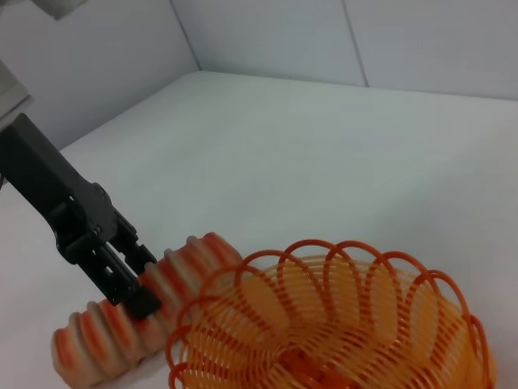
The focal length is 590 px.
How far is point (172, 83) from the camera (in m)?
1.101
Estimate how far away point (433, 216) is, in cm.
46.2
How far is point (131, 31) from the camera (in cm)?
103.8
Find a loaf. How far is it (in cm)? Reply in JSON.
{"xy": [95, 344], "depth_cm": 42.0}
